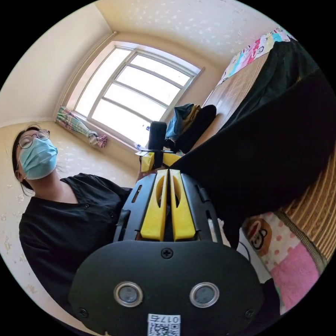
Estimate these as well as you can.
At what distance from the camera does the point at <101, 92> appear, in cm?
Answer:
roughly 148.1cm
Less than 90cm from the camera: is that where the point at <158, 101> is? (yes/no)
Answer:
no
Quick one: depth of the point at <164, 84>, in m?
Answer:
roughly 1.578m
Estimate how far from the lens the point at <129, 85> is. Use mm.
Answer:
roughly 1530mm
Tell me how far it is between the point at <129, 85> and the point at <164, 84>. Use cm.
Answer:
roughly 65.5cm
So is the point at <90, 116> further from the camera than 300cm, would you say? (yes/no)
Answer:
no
